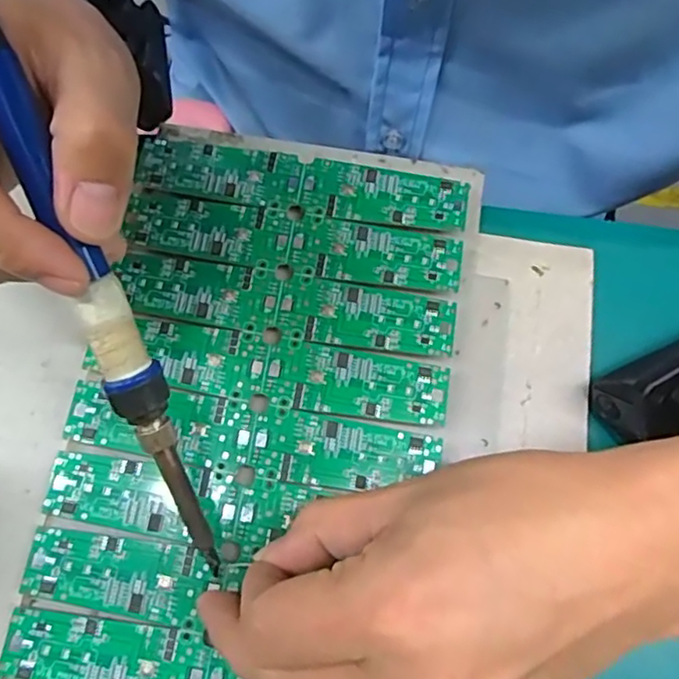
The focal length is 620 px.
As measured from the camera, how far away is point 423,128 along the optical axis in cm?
34.2

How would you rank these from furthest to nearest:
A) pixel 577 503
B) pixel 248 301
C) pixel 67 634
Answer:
1. pixel 248 301
2. pixel 67 634
3. pixel 577 503

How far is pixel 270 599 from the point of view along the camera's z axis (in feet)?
0.572

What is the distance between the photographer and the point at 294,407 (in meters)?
0.249

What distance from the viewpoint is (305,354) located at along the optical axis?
0.256m

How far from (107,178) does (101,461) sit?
0.388ft

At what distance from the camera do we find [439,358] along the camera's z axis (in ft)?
0.846

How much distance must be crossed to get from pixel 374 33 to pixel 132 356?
20.8cm

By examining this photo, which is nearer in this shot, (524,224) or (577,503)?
(577,503)

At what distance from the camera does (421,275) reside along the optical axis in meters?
0.268

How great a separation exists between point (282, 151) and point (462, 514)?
0.634 ft

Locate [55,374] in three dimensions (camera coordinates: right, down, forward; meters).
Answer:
(-0.121, 0.015, 0.258)

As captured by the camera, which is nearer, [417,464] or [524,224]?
[417,464]

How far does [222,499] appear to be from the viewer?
9.34 inches

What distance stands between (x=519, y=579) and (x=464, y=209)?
0.168 metres

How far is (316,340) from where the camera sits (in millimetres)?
258

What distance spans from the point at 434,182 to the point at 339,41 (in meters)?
0.095

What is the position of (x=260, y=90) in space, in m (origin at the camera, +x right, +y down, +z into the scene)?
(-0.049, -0.153, 0.377)

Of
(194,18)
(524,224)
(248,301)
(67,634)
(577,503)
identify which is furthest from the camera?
(194,18)

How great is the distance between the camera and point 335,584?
0.542 feet

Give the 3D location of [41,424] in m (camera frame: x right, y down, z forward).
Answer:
(-0.124, 0.036, 0.251)

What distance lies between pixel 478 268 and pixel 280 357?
3.84 inches
